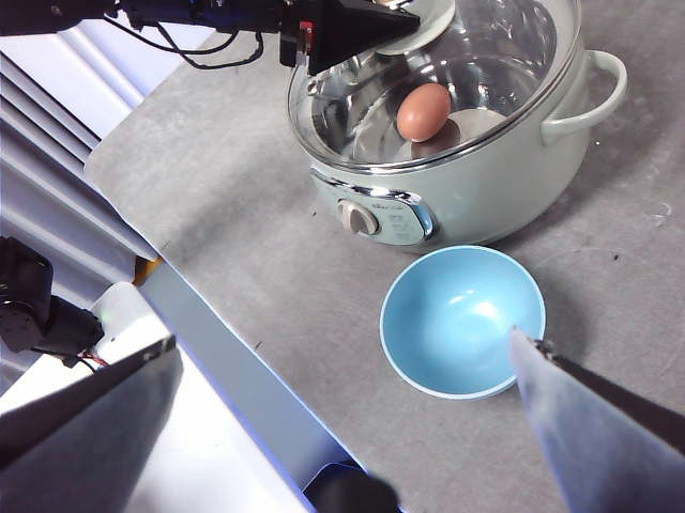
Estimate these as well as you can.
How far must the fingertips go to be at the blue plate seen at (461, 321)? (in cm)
roughly 28.1 cm

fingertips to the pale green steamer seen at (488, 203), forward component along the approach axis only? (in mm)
roughly 235 mm

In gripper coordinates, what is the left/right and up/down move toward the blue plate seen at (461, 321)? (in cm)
right: 9.2 cm, down: 12.3 cm

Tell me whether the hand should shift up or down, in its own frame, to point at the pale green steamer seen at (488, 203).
down

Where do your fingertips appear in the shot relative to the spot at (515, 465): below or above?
above

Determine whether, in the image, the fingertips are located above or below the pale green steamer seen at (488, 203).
below

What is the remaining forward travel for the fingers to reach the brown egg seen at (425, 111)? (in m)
roughly 0.332 m

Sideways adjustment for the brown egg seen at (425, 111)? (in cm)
right: 6.7 cm

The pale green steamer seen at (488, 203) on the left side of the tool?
no

